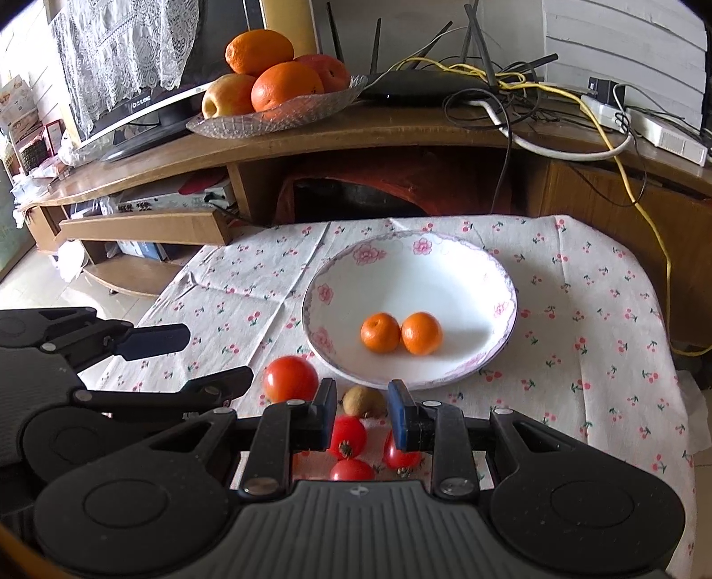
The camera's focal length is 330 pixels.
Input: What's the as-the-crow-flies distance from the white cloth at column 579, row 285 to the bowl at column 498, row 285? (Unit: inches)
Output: I'd say 4.2 in.
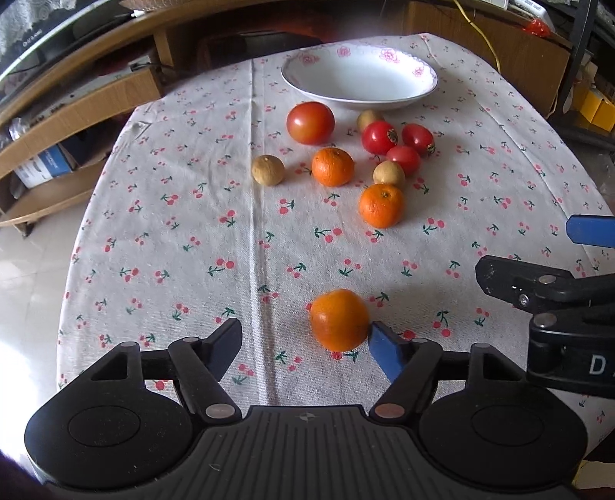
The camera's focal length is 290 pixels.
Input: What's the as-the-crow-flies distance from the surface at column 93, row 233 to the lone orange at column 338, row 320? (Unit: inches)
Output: I'd say 9.5 in.
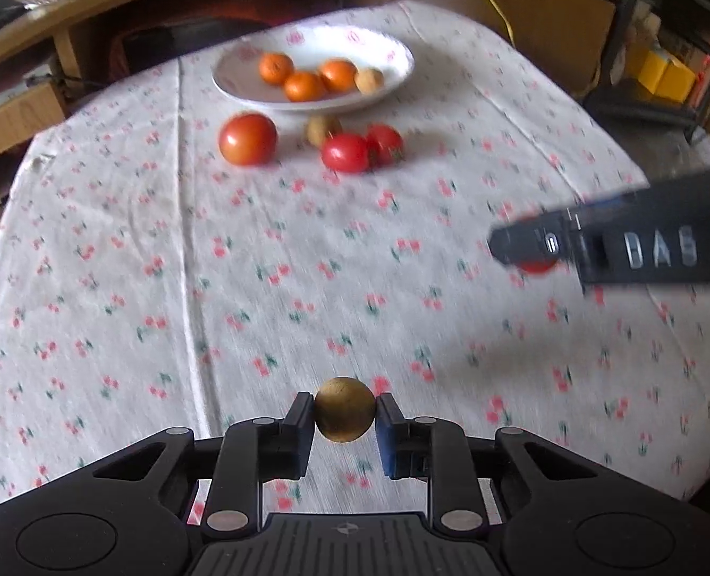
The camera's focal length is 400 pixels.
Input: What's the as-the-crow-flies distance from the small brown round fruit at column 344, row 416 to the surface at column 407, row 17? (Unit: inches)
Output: I'd say 19.3 in.
